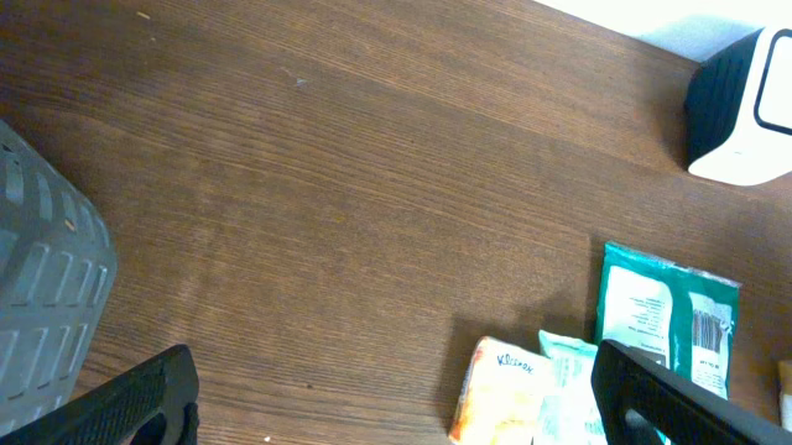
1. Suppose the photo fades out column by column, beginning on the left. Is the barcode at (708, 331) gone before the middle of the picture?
no
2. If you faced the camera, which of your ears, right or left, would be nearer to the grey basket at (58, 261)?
right
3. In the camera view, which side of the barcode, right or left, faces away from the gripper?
right
